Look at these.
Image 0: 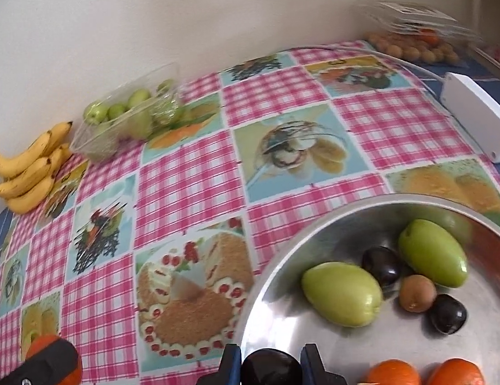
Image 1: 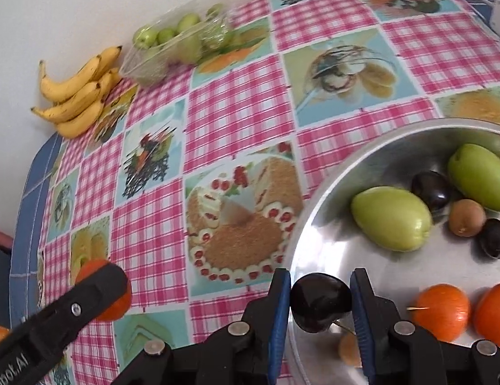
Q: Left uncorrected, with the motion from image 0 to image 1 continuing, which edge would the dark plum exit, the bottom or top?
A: Top.
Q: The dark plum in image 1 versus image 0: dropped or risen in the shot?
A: Risen.
